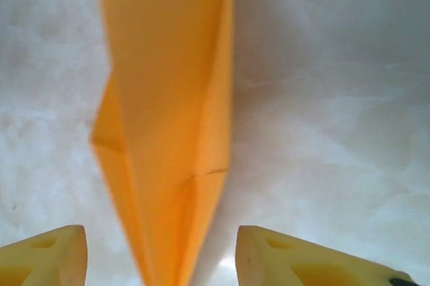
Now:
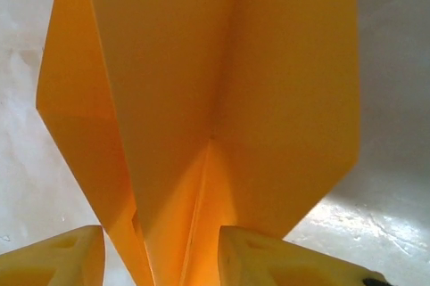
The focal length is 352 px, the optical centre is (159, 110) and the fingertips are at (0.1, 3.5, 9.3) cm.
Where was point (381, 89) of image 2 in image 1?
[285, 146]
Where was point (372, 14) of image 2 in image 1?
[276, 102]
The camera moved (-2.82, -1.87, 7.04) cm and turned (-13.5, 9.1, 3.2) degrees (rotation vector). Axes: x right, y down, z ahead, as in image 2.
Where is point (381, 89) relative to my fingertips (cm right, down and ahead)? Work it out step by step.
Match in image 1: (285, 146)
Lens distortion: small
Without the rotation = (285, 146) rotated by (13.5, -9.1, -3.2) degrees = (225, 57)
Disparity in x = 225 − 381 = -156 px
Pixels from centre = 225 − 159 = 66 px
Depth = (focal length × move right − pixels from centre × move ahead) / disparity = (352 × (-2.82) − 66 × 7.04) / (-156) = (-992.64 − 464.64) / (-156) = -1457.28 / (-156) = 9.3 cm
Right of the camera = (x − centre x) × depth / focal length = (381 − 159) × 9.3 / 352 = 5.9 cm
Down from the camera = (y − centre y) × depth / focal length = (89 − 110) × 9.3 / 352 = -0.6 cm
From the fingertips = (right, down, depth) − fingertips = (5.9, -0.6, 9.3) − (0.1, 3.5, 9.3) = (5.8, -4.1, 0.0) cm
Would the fingertips close on that exact spot? no
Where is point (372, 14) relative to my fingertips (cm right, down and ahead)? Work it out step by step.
Match in image 1: (276, 102)
Lens distortion: small
Without the rotation = (276, 102) rotated by (13.5, -9.1, -3.2) degrees = (216, 14)
Disparity in x = 216 − 372 = -156 px
Pixels from centre = 216 − 159 = 57 px
Depth = (focal length × move right − pixels from centre × move ahead) / disparity = (352 × (-2.82) − 57 × 7.04) / (-156) = (-992.64 − 401.28) / (-156) = -1393.92 / (-156) = 8.9 cm
Right of the camera = (x − centre x) × depth / focal length = (372 − 159) × 8.9 / 352 = 5.4 cm
Down from the camera = (y − centre y) × depth / focal length = (14 − 110) × 8.9 / 352 = -2.4 cm
From the fingertips = (right, down, depth) − fingertips = (5.4, -2.4, 8.9) − (0.1, 3.5, 9.3) = (5.3, -5.9, -0.4) cm
Would the fingertips close on that exact spot? no
